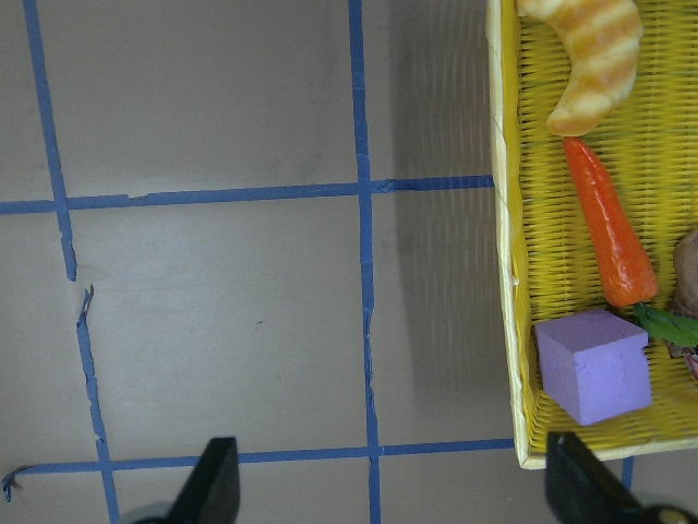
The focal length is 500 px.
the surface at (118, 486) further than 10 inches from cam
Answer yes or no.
yes

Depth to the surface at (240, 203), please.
Looks like 16.0 inches.

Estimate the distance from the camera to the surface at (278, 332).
The depth is 17.1 inches.

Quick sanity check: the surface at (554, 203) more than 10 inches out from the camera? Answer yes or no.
yes

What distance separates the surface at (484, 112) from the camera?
Roughly 15.6 inches.

